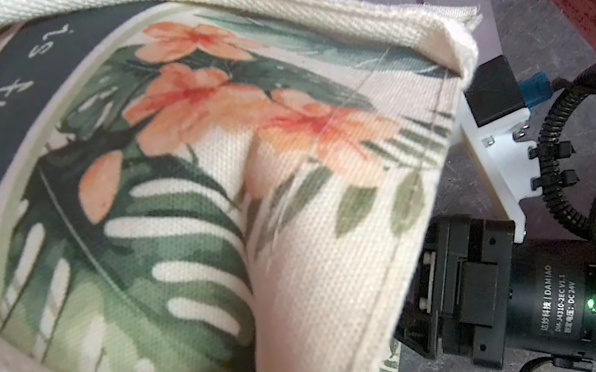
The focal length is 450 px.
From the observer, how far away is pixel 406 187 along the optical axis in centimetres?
10.3

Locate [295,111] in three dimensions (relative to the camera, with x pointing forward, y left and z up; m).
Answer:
(0.121, 0.001, 0.017)

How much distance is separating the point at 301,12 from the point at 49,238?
0.103 meters

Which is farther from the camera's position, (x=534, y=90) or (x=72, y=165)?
(x=534, y=90)

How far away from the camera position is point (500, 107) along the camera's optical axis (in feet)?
0.790

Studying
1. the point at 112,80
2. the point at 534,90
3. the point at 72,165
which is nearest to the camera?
the point at 72,165

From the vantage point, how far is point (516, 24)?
0.576 m

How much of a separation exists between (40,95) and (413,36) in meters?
0.118

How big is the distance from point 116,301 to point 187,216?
0.024m

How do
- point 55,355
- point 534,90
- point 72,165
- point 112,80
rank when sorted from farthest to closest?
1. point 534,90
2. point 112,80
3. point 72,165
4. point 55,355

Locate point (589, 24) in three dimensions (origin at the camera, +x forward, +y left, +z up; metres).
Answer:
(0.664, -0.399, 0.203)

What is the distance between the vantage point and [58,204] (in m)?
0.118

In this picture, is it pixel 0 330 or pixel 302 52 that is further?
pixel 302 52

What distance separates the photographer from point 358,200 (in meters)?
0.098

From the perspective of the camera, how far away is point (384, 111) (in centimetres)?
12.5

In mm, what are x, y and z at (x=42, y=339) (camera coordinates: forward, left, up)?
(99, 58, -33)

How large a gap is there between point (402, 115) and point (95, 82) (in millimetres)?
94

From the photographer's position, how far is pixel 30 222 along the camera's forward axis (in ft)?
0.384

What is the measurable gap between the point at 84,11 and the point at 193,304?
5.04 inches

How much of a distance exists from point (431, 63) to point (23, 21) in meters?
0.149

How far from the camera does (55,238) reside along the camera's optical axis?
11.2 cm

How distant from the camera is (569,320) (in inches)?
8.04

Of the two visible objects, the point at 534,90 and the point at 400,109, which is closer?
the point at 400,109
